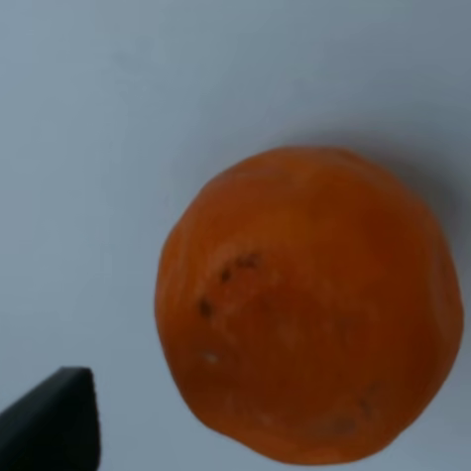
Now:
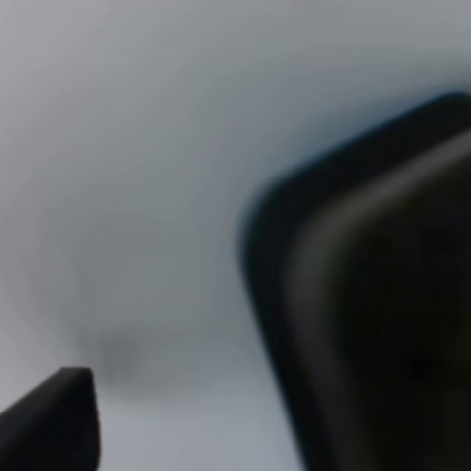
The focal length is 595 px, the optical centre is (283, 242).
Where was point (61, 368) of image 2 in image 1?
on the gripper
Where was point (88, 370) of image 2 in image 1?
on the gripper
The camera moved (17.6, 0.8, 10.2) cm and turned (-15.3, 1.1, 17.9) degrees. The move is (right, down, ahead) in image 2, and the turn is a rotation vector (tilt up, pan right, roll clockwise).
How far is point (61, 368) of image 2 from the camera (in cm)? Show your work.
In image 1: it moves with the camera, so can't triangulate
Depth by eye ≈ 11.6 cm
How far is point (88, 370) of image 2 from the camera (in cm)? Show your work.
In image 1: it moves with the camera, so can't triangulate
Depth by eye ≈ 11.9 cm
